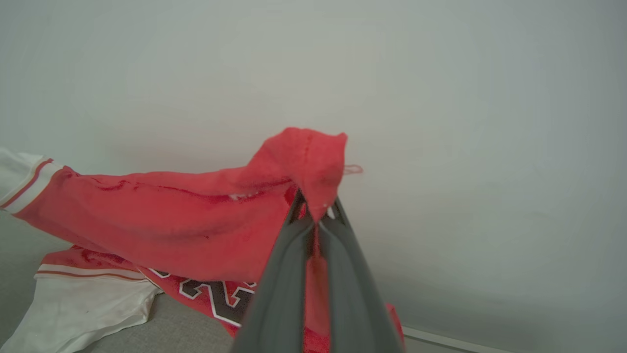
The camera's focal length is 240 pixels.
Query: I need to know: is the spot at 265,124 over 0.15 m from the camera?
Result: Yep.
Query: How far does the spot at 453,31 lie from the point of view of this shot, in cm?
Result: About 17.2 cm.
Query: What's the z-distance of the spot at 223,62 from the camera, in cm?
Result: 22.7 cm, roughly.
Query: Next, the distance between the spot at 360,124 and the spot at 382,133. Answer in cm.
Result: 2.4 cm or so.
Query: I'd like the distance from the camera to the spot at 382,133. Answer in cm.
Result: Around 23.4 cm.
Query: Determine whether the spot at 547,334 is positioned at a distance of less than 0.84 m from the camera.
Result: Yep.
